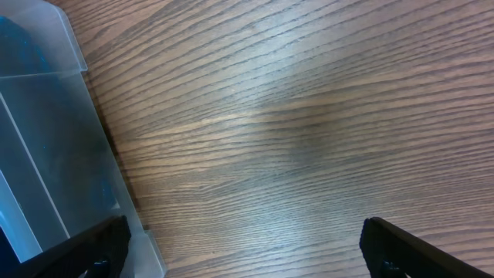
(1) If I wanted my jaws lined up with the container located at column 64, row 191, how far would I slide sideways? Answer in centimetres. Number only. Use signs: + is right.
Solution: -16.5
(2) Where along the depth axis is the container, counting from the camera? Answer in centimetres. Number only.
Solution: 22.6
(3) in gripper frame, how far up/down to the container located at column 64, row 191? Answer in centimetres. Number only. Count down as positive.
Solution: 6.7
